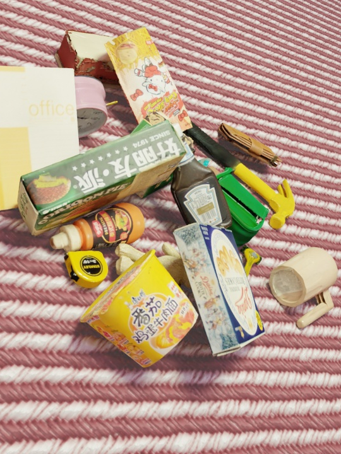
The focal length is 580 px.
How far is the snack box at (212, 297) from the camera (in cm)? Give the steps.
Endpoints: (194, 222), (237, 350)
Actual size ≈ 20.1 cm
Size in pixels = √((237 - 194)² + (350 - 222)²) = 135 px
Distance = focal length · actual size / size in pixels = 580 · 20.1 / 135 = 86.4 cm
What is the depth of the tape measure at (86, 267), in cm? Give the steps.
Endpoints: (66, 268), (108, 268)
Actual size ≈ 6.1 cm
Size in pixels = 108 - 66 = 42 px
Distance = focal length · actual size / size in pixels = 580 · 6.1 / 42 = 84.2 cm
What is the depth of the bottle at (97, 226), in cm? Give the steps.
Endpoints: (50, 240), (145, 223)
Actual size ≈ 14.6 cm
Size in pixels = √((145 - 50)² + (240 - 223)²) = 97 px
Distance = focal length · actual size / size in pixels = 580 · 14.6 / 97 = 87.3 cm
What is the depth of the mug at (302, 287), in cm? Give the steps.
Endpoints: (276, 300), (335, 261)
Actual size ≈ 12.7 cm
Size in pixels = √((335 - 276)² + (300 - 261)²) = 71 px
Distance = focal length · actual size / size in pixels = 580 · 12.7 / 71 = 103.7 cm
